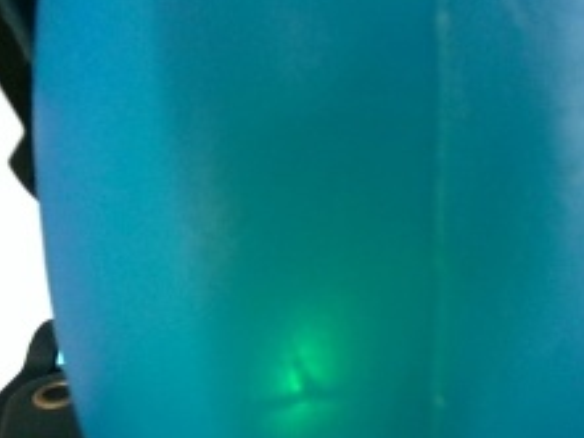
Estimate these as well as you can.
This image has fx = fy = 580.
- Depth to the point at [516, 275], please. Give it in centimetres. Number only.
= 4.6
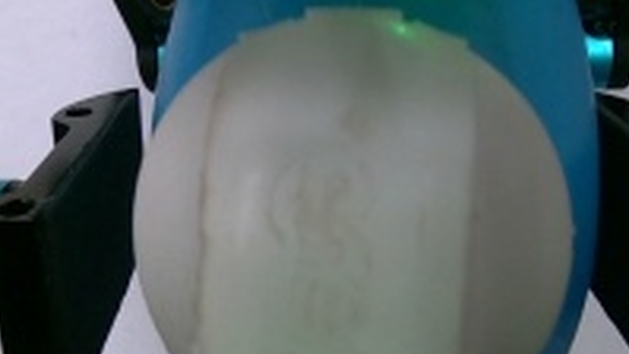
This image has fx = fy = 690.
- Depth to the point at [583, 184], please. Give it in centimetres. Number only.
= 8.5
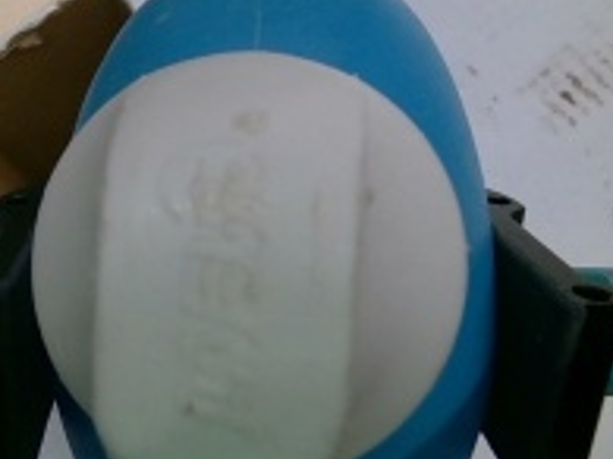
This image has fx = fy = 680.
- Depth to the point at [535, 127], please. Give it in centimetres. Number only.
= 46.4
